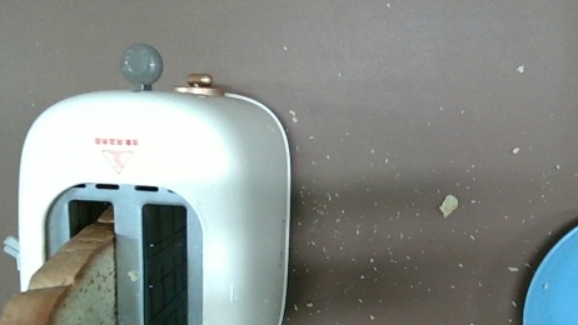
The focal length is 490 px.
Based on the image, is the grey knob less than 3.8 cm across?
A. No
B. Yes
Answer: B.
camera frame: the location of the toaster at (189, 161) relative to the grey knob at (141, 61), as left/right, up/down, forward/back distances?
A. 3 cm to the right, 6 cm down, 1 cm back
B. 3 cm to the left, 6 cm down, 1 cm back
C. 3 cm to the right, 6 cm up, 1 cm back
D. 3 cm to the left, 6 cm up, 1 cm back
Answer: A.
